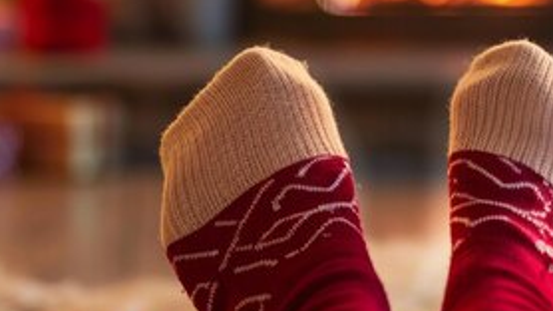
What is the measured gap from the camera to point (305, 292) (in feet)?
3.72

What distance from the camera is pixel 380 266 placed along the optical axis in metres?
2.15

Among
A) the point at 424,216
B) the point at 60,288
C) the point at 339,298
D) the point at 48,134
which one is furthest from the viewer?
the point at 48,134

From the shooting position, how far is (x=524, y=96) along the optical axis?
4.16 feet

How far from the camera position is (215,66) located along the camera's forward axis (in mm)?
3350

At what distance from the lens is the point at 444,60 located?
3373 millimetres

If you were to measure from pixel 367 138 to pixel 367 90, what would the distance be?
25 centimetres

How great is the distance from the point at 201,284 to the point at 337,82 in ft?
6.84

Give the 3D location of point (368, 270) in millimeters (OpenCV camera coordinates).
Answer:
(59, 73, 1149)

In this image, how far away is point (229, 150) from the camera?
4.10 feet

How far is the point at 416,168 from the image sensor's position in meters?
3.35

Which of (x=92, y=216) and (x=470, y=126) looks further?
(x=92, y=216)

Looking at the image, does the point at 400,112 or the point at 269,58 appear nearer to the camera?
the point at 269,58

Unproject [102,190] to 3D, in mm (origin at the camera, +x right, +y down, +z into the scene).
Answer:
(-302, 61, 3117)

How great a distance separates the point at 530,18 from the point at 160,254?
134cm

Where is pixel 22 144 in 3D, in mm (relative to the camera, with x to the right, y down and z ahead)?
(-480, -20, 3382)

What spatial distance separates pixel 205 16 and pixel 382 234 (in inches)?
46.4

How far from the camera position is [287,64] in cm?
129

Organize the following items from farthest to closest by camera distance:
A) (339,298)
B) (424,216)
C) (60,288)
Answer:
(424,216) > (60,288) > (339,298)

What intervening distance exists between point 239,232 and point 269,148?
64 millimetres

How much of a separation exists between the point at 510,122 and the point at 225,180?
20 cm

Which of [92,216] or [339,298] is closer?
[339,298]

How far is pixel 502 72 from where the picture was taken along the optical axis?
50.2 inches
